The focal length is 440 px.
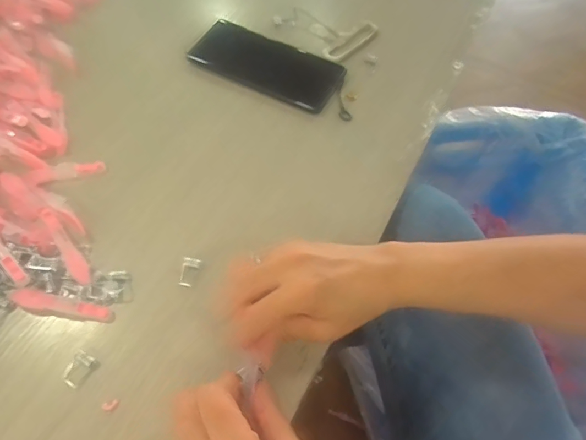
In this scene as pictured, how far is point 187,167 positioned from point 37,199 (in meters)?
0.13

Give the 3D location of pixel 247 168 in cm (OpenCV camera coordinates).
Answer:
(-4.3, -4.8, 40.3)

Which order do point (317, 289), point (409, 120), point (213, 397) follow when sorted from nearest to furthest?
point (213, 397) → point (317, 289) → point (409, 120)

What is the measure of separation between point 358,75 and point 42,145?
326mm

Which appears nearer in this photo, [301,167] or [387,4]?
[301,167]

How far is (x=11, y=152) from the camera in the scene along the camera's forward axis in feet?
1.23

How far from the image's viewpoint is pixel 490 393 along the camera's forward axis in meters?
0.38

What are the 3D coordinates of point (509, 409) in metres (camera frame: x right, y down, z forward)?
(0.180, 0.159, 0.390)

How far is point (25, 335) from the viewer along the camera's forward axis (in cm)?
31.3

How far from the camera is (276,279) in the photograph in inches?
11.41

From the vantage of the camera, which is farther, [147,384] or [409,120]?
[409,120]

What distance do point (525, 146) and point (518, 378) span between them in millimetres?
762

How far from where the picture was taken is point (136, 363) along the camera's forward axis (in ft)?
1.03

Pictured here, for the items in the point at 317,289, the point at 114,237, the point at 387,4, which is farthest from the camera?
the point at 387,4

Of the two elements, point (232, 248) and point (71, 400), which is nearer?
point (71, 400)

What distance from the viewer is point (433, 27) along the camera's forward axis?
1.681 ft

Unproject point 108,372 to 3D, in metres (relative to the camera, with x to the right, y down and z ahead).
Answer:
(-0.133, 0.109, 0.308)

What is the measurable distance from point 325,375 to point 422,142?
757 millimetres

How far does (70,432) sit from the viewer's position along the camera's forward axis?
287 mm

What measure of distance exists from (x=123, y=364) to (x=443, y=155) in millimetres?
896

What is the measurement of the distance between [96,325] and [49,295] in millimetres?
44

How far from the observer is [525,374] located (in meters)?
0.40

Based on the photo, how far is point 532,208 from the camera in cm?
110.2
